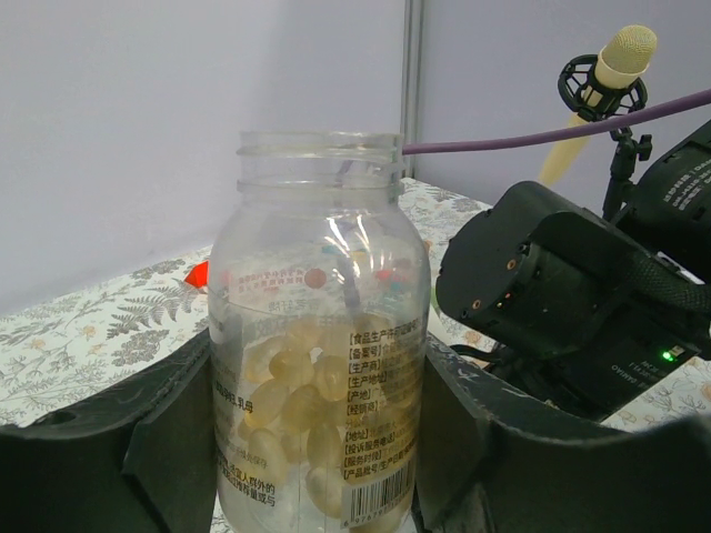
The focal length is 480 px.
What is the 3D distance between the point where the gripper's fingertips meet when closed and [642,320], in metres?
0.155

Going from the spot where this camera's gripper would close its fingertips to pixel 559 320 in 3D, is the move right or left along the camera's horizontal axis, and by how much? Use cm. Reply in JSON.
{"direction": "right", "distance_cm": 9.7}

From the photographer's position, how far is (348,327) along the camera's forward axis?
92 millimetres

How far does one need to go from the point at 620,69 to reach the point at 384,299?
55.4cm

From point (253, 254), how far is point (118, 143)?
642mm

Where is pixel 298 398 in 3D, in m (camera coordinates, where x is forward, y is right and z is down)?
(0.094, -0.012, 0.026)

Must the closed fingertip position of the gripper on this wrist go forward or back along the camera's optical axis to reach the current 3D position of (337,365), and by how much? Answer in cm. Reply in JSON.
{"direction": "back", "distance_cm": 5.6}

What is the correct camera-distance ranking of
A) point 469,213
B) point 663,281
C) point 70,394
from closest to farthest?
point 663,281
point 70,394
point 469,213

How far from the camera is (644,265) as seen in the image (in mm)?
201

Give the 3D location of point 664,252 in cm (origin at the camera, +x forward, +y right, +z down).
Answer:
(23.4, 14.6, -0.6)

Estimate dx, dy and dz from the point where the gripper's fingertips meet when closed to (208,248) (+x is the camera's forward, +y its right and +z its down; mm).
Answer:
(610, -227, -50)

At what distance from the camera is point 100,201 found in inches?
25.34

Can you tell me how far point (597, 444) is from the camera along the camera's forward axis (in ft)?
0.149

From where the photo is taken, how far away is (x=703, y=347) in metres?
0.223

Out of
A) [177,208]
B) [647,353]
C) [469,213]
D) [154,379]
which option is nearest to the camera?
[154,379]

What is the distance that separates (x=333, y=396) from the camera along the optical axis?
0.093m

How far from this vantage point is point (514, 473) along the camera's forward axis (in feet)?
0.208

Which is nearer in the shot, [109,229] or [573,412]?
[573,412]

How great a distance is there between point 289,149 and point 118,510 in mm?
65

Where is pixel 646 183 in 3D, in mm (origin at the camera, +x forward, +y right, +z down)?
(242, 141, -40)

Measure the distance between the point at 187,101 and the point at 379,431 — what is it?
68.7cm

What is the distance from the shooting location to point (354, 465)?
3.81 inches

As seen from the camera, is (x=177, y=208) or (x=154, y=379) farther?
(x=177, y=208)

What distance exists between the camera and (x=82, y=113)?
0.589 m

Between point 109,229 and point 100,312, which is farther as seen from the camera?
point 109,229

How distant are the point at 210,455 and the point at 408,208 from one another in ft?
2.634

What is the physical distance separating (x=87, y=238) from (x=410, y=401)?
67.4cm
